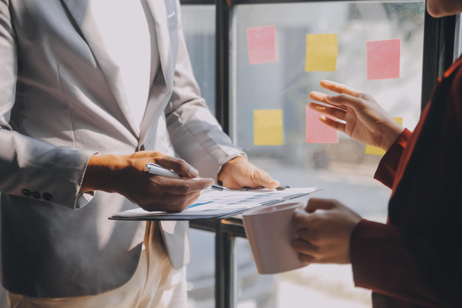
Q: I'd like the real length of the clipboard, please.
A: 27.6 cm
Q: depth of the pink sticky note @ [383, 59]
A: 100.8 cm
Q: From the camera's point of view, which is nearer: the white pen or the clipboard?
A: the clipboard
Q: Would you mind estimating how wide the pink sticky note @ [383, 59] is?
A: 7.2 cm
